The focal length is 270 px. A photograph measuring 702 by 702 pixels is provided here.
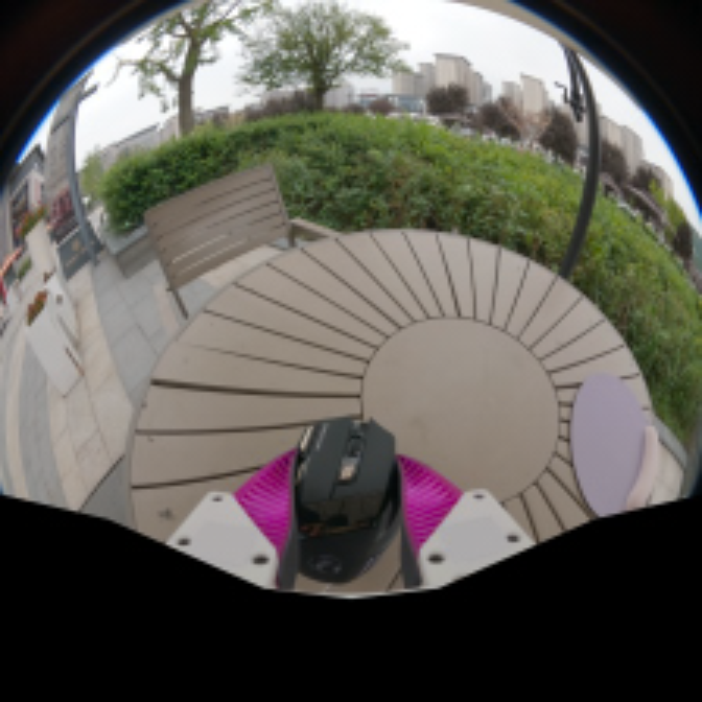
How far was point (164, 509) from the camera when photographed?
0.189 meters

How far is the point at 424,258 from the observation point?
47.1 cm

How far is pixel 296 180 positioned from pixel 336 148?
0.461 metres

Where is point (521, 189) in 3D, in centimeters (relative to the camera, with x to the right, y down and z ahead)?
(100.3, -94.5, 116.1)

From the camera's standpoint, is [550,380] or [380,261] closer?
[550,380]

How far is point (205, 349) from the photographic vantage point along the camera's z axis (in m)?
0.331

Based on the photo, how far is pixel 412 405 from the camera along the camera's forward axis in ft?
0.904

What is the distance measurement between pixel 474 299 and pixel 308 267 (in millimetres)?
280

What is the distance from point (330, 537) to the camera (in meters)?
0.109

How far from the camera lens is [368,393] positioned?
28.7 centimetres

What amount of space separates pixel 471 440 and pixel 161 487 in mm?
327

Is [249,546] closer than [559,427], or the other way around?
[249,546]

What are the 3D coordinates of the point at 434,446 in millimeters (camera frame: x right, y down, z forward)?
(79, 93, 244)

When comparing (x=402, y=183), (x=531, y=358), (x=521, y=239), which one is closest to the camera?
(x=531, y=358)

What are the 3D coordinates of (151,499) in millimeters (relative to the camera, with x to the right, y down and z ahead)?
(-210, 158, 193)

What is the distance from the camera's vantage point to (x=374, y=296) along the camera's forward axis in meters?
0.395

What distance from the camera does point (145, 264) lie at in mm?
2076

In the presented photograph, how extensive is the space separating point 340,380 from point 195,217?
0.785 metres

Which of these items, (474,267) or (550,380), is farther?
(474,267)

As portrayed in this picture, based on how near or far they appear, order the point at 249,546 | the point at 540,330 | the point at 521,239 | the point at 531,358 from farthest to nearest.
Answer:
the point at 521,239 > the point at 540,330 > the point at 531,358 > the point at 249,546

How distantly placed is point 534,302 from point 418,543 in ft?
1.507

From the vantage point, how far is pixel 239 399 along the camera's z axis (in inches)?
11.11
